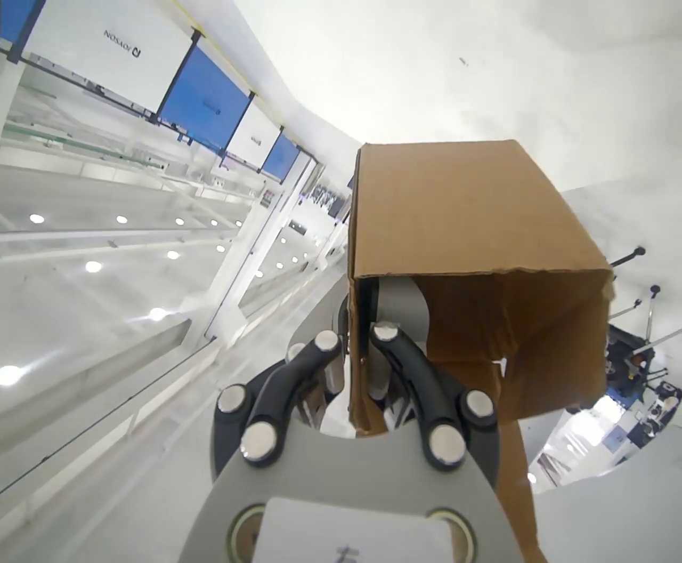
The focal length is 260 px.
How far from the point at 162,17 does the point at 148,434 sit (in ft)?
17.089

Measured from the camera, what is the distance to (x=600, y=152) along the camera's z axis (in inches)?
9.93

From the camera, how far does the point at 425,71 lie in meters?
0.313

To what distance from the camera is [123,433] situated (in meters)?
3.289

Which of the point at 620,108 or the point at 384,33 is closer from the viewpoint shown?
the point at 620,108

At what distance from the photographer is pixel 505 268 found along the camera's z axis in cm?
8.3

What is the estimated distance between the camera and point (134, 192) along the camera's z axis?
16.188 feet

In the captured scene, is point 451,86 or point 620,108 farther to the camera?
point 451,86

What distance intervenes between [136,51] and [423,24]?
3.744m

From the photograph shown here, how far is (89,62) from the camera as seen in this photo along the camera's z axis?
2.054m

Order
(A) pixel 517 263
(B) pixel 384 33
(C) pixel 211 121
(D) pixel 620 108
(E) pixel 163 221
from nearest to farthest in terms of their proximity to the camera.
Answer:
(A) pixel 517 263 < (D) pixel 620 108 < (B) pixel 384 33 < (C) pixel 211 121 < (E) pixel 163 221

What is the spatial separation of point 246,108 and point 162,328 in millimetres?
4250

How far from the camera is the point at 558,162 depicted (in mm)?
308

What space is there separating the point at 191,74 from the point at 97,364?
4331 mm

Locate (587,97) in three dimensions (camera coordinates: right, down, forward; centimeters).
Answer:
(20.8, -15.5, 20.9)

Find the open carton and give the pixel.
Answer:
[468,214]

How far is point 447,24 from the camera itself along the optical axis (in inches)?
9.10

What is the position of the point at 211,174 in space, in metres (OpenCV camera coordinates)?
(-3.237, -2.370, 5.908)
